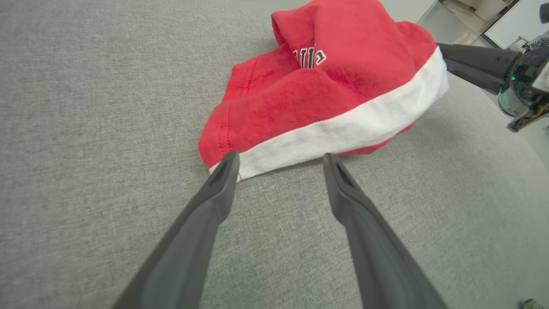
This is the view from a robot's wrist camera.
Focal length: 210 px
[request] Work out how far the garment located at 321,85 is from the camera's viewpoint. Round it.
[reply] The image puts the garment located at 321,85 at a depth of 12 cm.
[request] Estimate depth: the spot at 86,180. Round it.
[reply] The scene depth at the spot at 86,180 is 11 cm.
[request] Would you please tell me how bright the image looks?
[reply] The image is evenly and fairly brightly lit.
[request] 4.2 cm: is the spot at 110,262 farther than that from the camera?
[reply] Yep
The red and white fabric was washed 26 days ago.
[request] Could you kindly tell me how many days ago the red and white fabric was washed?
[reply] It was washed 26 days ago.
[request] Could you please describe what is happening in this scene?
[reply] A red piece of fabric with a white band and some dark, white-edged lettering lies bunched up on a plain grey surface. Two dark gripper fingers reach in from the bottom of the view, and another dark mechanical device with some green on it is at the upper right, by the end of the fabric.
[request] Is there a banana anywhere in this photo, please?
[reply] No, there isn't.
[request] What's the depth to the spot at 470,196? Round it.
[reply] In camera coordinates, the spot at 470,196 has a depth of 22 cm.
